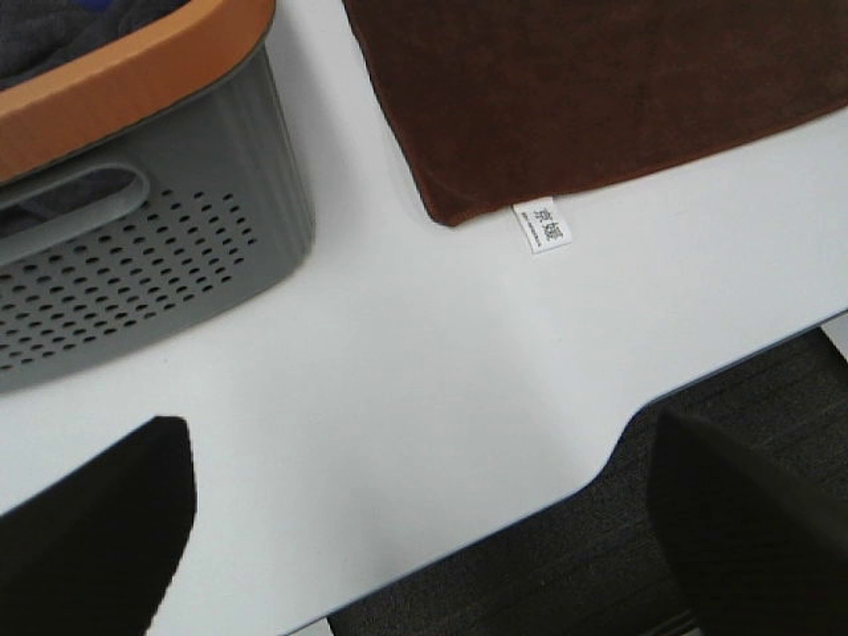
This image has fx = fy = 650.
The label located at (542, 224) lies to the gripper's right.
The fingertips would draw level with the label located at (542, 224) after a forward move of 28.1 centimeters.
